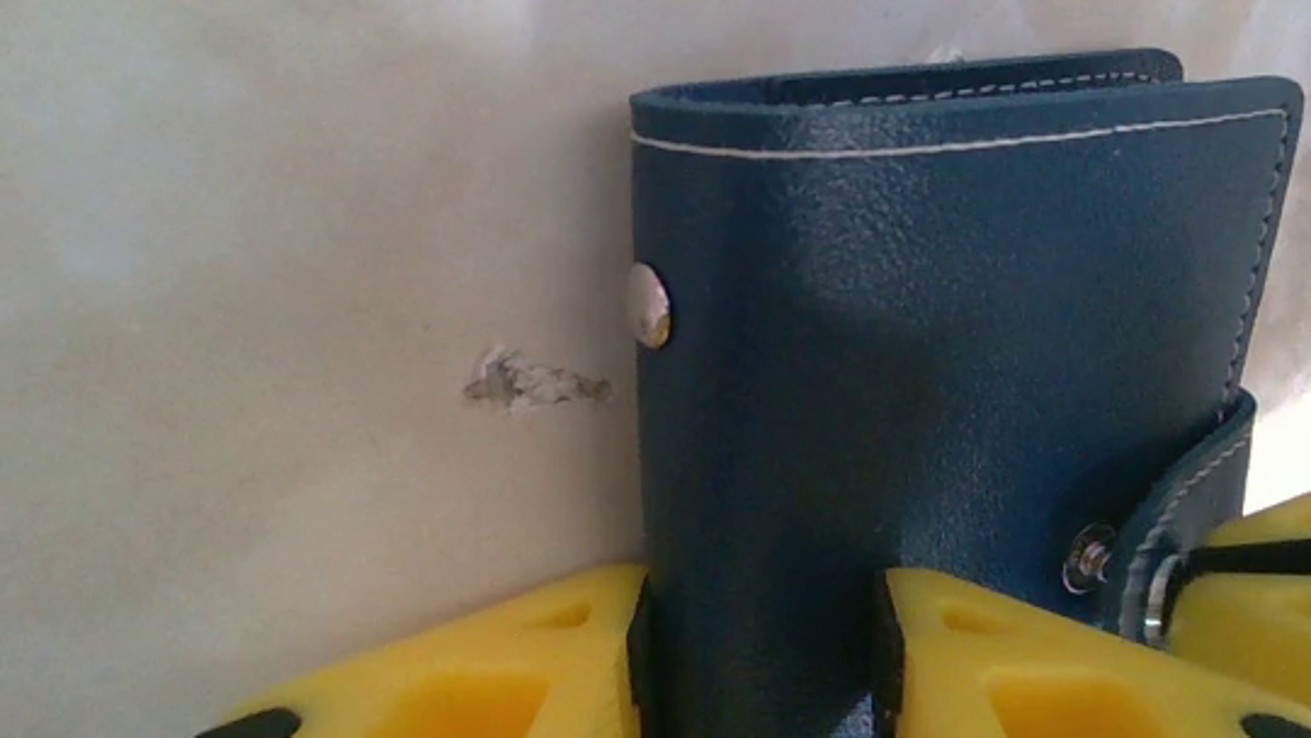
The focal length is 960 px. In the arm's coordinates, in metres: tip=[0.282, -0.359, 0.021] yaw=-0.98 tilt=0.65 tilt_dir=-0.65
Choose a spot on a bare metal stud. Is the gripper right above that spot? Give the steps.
Bare metal stud: pixel (651, 307)
Spot straight below the gripper: (769, 614)
Gap right in the image ≈ -0.014 m
Gap up in the image ≈ 0.035 m
Image right, in the arm's axes = (cos(yaw), sin(yaw)) = (cos(-0.98), sin(-0.98)) = (0.557, -0.830)
Image up, in the arm's axes = (-sin(yaw), cos(yaw)) = (0.830, 0.557)
Move = gap right × image right + gap up × image up = -0.014 × (0.557, -0.830) + 0.035 × (0.830, 0.557) = (0.021, 0.031) m
Goal = tip + move = (0.282, -0.359) + (0.021, 0.031) = (0.303, -0.328) m
Length of the move = √(0.021² + 0.031²) = 0.037 m
Lined up (within 0.02 m)? 0.037 ≥ 0.02, so no
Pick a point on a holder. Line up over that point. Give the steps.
Holder: pixel (945, 331)
Spot straight below the gripper: (769, 614)
Gap right in the image ≈ 0.010 m
Gap up in the image ≈ 0.031 m
Image right, in the arm's axes = (cos(yaw), sin(yaw)) = (cos(-0.98), sin(-0.98)) = (0.557, -0.830)
Image up, in the arm's axes = (-sin(yaw), cos(yaw)) = (0.830, 0.557)
Move = gap right × image right + gap up × image up = 0.010 × (0.557, -0.830) + 0.031 × (0.830, 0.557) = (0.031, 0.009) m
Goal = tip + move = (0.282, -0.359) + (0.031, 0.009) = (0.313, -0.350) m
Length of the move = √(0.031² + 0.009²) = 0.032 m
Lined up before the move (within 0.02 m)? 0.032 ≥ 0.02, so no
